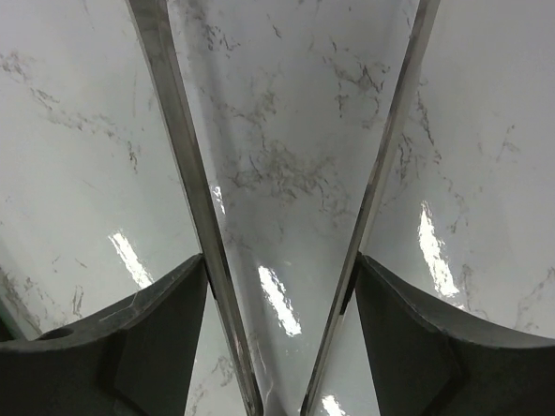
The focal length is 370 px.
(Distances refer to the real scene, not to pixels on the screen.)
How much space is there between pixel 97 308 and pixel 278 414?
107 mm

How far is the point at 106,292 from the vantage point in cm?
18.2

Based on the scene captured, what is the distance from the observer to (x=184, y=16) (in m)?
0.138

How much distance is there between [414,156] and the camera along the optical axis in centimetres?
13.6

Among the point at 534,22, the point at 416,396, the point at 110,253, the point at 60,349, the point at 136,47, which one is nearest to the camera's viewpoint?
the point at 60,349

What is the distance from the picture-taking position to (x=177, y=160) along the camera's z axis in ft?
0.507

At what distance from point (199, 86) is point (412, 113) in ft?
0.268

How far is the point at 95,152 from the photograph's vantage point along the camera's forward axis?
16.1 centimetres

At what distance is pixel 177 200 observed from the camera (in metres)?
0.160

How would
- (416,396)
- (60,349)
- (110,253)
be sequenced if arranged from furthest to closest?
(110,253) → (416,396) → (60,349)

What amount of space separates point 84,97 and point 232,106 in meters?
0.065

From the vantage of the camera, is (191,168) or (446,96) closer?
(446,96)

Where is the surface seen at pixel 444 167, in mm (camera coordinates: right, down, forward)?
(62, -15, 135)

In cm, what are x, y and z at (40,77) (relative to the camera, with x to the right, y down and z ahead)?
(-10.0, -5.5, 15.6)

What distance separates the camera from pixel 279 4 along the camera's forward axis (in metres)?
0.130

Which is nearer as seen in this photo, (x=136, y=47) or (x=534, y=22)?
(x=534, y=22)

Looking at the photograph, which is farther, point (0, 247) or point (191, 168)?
point (0, 247)

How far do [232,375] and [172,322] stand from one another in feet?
0.306

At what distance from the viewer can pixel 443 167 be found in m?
0.135

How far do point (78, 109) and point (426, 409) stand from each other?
0.165m

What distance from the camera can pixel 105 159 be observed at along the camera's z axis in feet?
0.529

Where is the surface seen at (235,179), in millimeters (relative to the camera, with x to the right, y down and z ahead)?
(-17, -12, 152)

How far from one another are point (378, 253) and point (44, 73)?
6.23 inches
